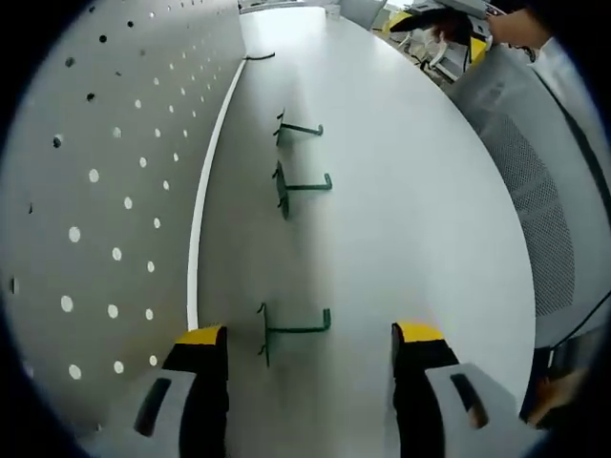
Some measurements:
lens-to-point 378,364 distance: 0.109 m
depth at point 252,178: 0.159 m
depth to point 371,181: 0.158 m
